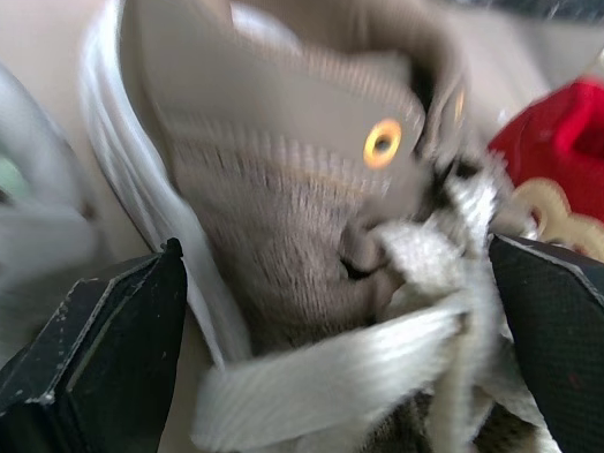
Query: Estimate depth: the point at column 267, row 338. Roughly is fine. Say it as you would aloud.
Result: nine centimetres
Query: Estimate depth: the point at column 223, row 319. Roughly is fine. Say it as you would aloud.
Result: eleven centimetres
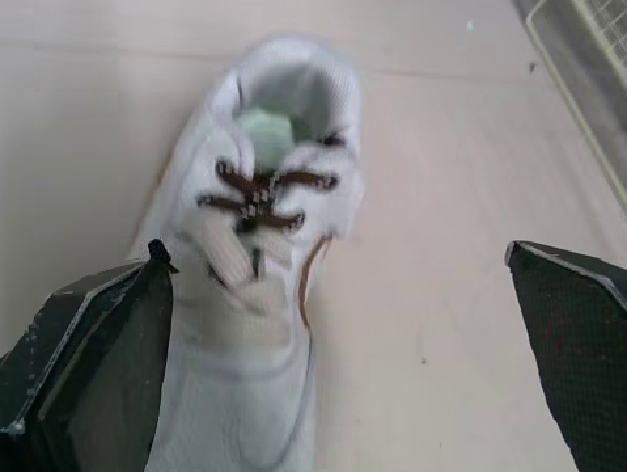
Query: Estimate depth: the point at column 386, row 358. Roughly is fine. Say it as you would aloud.
Result: nineteen centimetres
Query: Estimate depth: the point at column 38, row 131. Roughly is fine. Say it as you would aloud.
Result: eighteen centimetres
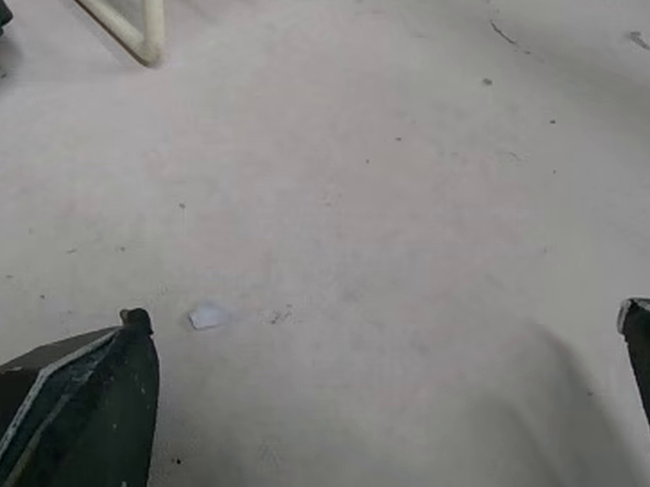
Query: Estimate depth: the point at column 108, row 188. Roughly is fine. Say it as you would aloud.
Result: fourteen centimetres
Query: Estimate depth: the point at column 301, row 172. Roughly is fine. Say it as you would aloud.
Result: fourteen centimetres
